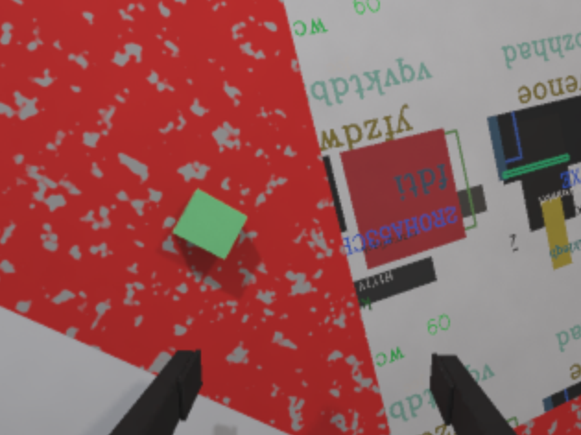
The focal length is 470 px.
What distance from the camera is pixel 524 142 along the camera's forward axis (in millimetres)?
261

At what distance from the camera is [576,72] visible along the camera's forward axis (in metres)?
0.272

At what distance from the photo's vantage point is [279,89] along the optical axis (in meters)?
0.224

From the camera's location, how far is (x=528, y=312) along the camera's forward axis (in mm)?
259

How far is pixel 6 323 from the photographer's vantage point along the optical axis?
19.0 centimetres

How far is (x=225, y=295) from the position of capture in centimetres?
21.4

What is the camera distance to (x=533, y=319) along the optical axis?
0.854 feet

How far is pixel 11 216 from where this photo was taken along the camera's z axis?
19.2 cm

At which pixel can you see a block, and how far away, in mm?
(209, 223), 196 mm
